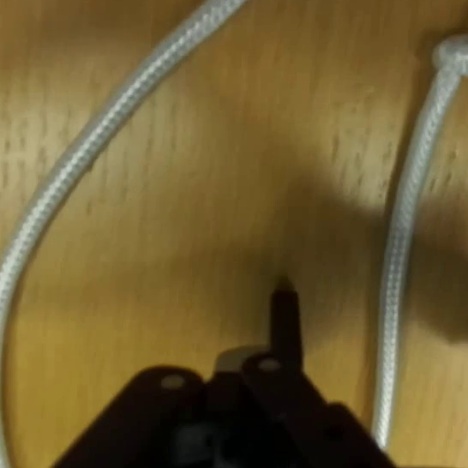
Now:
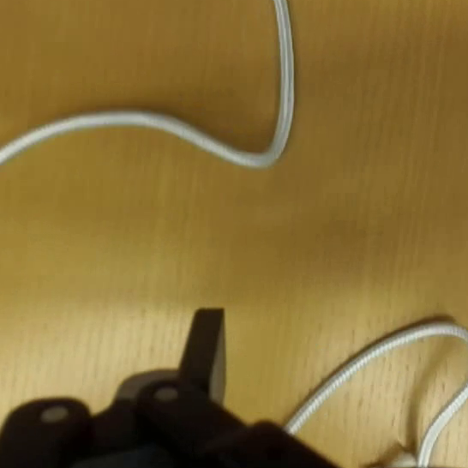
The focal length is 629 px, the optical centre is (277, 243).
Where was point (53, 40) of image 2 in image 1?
out of view
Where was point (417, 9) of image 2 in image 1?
out of view
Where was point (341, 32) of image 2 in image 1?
out of view
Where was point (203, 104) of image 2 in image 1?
out of view
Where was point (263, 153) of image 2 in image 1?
out of view
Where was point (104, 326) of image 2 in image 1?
out of view
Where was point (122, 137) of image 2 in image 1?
out of view
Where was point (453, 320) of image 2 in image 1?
out of view
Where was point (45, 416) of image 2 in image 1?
on the gripper
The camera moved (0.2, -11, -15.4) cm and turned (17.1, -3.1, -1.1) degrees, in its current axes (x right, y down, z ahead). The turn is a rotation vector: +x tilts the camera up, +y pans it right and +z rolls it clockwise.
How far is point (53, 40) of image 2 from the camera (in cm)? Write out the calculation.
In image 1: out of view, so can't triangulate
Depth: about 30.2 cm
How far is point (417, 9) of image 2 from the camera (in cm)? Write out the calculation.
In image 1: out of view, so can't triangulate
Depth: about 30.8 cm
